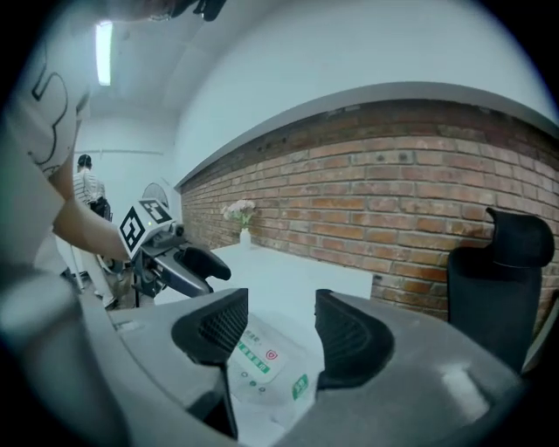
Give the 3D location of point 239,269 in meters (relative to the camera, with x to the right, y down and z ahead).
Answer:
(-0.171, 0.204, 0.534)

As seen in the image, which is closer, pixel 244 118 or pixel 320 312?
pixel 320 312

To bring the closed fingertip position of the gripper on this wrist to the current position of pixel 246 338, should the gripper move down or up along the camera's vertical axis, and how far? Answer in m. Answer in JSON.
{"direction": "down", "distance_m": 0.145}

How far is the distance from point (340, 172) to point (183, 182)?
88.28 inches

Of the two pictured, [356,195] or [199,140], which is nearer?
[356,195]

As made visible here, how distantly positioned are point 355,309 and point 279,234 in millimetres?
682

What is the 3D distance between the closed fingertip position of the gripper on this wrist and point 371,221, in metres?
0.50

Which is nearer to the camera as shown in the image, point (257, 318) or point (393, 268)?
point (257, 318)

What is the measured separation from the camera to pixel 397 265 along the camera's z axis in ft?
1.28

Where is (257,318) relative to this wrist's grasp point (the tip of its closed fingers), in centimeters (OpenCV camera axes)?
(-4.0, 15.2, 13.5)

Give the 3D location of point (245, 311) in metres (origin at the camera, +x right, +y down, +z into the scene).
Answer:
(-0.029, 0.078, 0.101)

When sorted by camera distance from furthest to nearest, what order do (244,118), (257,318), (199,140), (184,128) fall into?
(184,128) → (199,140) → (244,118) → (257,318)

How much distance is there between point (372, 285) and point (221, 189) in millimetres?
1279

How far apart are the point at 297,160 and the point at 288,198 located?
204 millimetres

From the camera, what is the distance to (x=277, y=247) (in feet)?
2.51

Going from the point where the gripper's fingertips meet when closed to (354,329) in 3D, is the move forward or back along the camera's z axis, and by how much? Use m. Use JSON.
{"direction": "back", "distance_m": 0.050}

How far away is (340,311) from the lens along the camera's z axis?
71 millimetres

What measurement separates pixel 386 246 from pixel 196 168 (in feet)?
5.45

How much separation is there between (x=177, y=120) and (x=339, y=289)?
12.454 ft

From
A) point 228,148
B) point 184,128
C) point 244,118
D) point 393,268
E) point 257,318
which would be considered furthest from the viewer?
point 184,128

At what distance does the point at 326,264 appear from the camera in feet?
1.85

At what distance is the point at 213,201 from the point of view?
125.4 cm

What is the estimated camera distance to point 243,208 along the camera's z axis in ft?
2.44

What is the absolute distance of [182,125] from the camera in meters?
1.68

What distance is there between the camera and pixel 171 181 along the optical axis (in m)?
2.12

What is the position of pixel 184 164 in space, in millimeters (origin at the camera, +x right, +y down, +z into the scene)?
(-1281, -779, 1469)

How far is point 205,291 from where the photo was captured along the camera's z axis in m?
0.15
